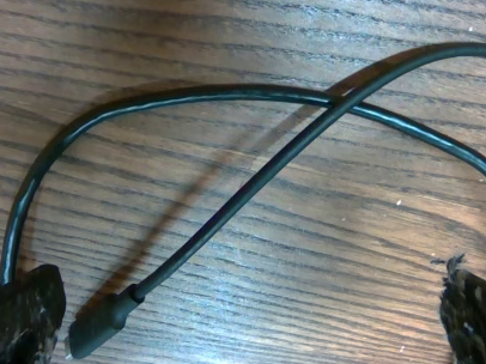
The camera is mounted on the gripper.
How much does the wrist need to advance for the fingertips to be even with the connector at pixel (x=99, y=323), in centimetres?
Estimated 2.0 centimetres.
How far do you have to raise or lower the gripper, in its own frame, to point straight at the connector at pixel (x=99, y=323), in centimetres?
Move the gripper 3.7 centimetres down.
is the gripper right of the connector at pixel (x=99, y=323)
yes
